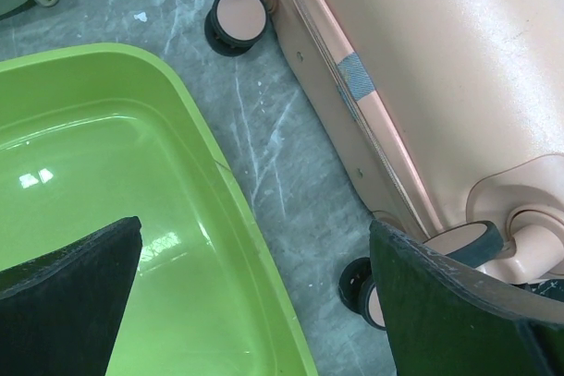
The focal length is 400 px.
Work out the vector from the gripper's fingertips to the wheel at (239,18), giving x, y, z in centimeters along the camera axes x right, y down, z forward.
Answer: (-2.2, -16.7, 21.9)
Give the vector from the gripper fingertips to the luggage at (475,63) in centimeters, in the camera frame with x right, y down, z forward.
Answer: (12.2, -8.3, 7.3)
